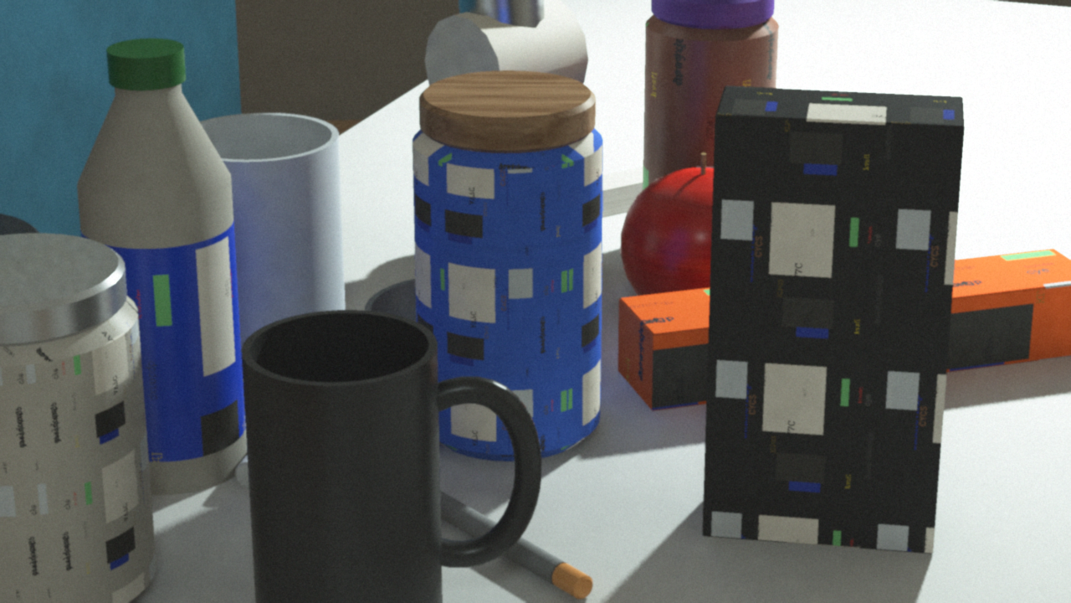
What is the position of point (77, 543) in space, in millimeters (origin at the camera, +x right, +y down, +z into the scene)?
(-163, 86, 766)

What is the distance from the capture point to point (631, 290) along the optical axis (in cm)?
109.7

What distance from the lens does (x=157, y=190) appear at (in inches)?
33.02

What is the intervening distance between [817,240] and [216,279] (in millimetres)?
242

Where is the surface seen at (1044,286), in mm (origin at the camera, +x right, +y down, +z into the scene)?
(236, -7, 999)

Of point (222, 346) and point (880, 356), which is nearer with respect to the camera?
point (880, 356)

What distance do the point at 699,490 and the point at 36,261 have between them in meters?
0.287

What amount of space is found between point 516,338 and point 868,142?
18.1cm

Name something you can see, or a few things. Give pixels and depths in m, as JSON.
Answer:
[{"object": "mug", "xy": [363, 460], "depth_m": 0.729}, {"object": "bottle", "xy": [171, 263], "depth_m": 0.848}]

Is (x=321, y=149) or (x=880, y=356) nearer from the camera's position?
(x=880, y=356)

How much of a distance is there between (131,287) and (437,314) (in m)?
0.127

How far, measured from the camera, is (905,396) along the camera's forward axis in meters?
0.813

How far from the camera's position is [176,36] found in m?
1.834

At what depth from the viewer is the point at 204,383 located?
87.3 centimetres

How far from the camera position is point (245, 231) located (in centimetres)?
94.3

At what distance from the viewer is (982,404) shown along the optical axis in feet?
3.170

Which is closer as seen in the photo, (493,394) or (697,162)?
(493,394)

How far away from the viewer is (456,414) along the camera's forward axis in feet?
2.969
